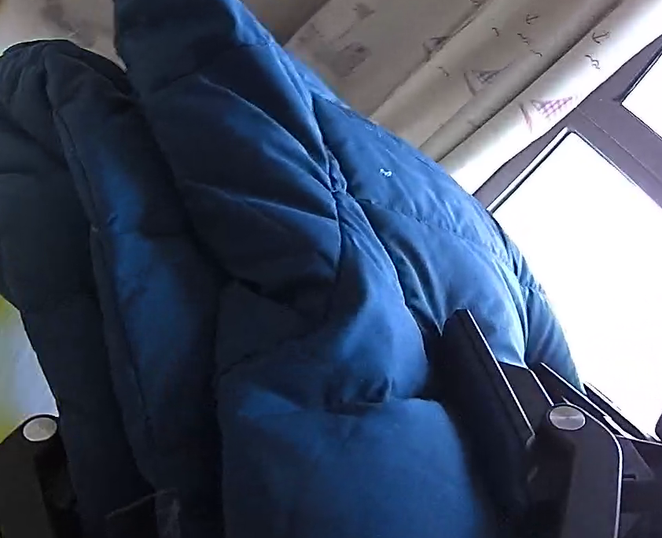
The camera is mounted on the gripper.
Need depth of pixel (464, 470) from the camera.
Roughly 7.8 cm.
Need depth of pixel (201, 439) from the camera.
Roughly 8.1 cm.
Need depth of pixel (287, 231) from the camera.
Roughly 8.9 cm.
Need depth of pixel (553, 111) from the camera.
Roughly 71.0 cm.
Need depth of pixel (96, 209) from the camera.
Roughly 9.2 cm.
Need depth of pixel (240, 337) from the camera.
Roughly 8.7 cm.
